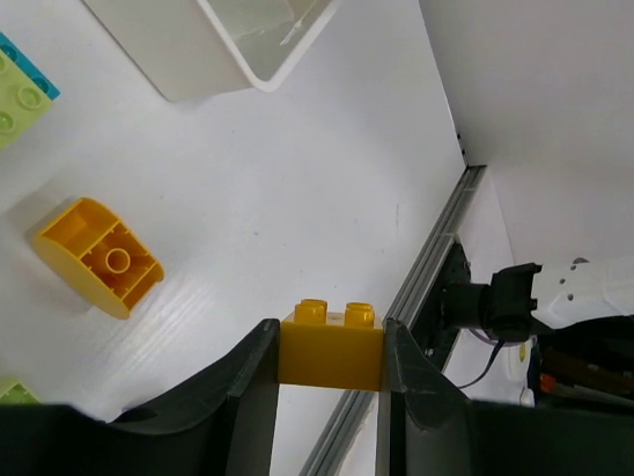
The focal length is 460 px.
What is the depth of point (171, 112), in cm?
30.4
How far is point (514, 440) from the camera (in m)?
0.033
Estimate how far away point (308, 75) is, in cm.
41.5
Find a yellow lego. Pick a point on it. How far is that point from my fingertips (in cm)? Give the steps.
Where the fingertips would meet: pixel (318, 333), depth: about 14.9 cm
Yellow lego: pixel (88, 246), depth: about 22.6 cm
Forward = object depth - fingertip depth = 22.6 - 14.9 = 7.7 cm
Right of the fingertips: about -11.8 cm
Down from the fingertips: about -3.5 cm
Straight-line distance = sqrt(forward^2 + right^2 + down^2) = sqrt(7.7^2 + (-11.8)^2 + (-3.5)^2) = 14.5 cm
